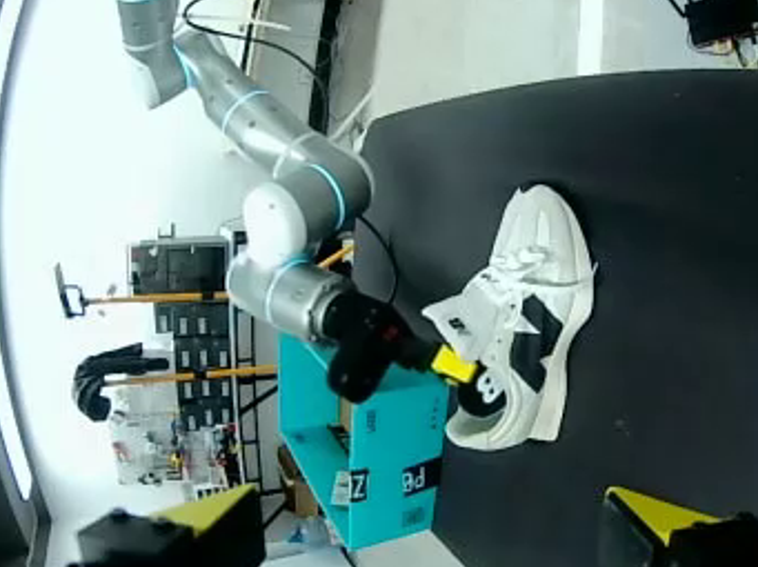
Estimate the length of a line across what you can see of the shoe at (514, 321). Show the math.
Actual span ≈ 23.4 cm
Edges: (497, 234), (538, 439)
Span in pixels = √((538 − 497)² + (439 − 234)²) = 209 px
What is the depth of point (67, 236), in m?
2.450
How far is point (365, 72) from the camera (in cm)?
263.6
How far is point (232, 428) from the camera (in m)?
3.057
